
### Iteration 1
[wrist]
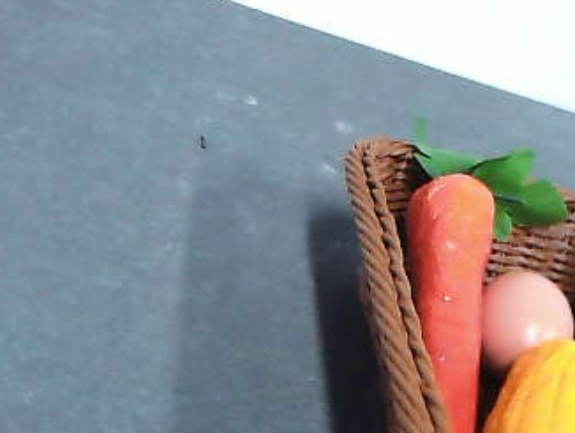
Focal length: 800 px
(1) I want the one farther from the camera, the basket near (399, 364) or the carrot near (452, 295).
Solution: The carrot
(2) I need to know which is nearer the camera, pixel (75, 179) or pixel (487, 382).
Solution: Pixel (487, 382)
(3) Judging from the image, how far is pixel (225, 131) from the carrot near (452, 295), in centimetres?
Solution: Roughly 22.5 cm
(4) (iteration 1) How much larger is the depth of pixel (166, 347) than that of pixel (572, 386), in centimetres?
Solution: Roughly 4.7 cm
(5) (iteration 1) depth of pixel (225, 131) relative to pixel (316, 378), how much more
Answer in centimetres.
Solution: Roughly 17.2 cm

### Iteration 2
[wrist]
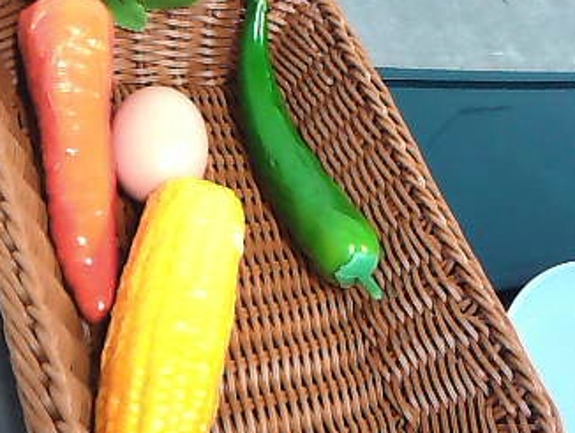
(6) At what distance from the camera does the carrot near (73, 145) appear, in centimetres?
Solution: Roughly 34.0 cm
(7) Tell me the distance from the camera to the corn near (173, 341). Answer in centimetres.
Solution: Roughly 29.0 cm
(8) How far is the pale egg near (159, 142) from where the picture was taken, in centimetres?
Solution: Roughly 35.7 cm

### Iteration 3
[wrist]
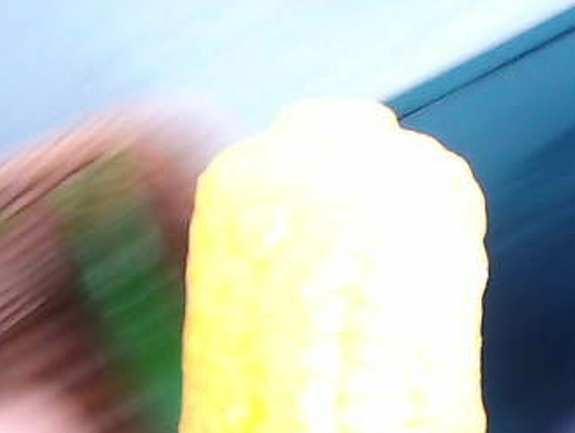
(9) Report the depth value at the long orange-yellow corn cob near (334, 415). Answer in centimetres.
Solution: Roughly 9.0 cm
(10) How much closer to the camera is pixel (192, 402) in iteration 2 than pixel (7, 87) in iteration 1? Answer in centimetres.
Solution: 17.9 cm
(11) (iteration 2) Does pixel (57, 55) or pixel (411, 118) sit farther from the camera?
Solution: Pixel (411, 118)
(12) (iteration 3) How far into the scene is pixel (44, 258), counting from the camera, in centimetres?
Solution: Roughly 30.4 cm
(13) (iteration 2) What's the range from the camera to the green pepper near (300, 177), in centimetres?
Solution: Roughly 39.0 cm
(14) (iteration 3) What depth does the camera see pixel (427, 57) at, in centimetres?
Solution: Roughly 40.4 cm
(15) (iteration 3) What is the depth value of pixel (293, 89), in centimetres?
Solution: Roughly 39.0 cm
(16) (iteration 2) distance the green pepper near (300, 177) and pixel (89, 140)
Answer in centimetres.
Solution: Roughly 10.1 cm
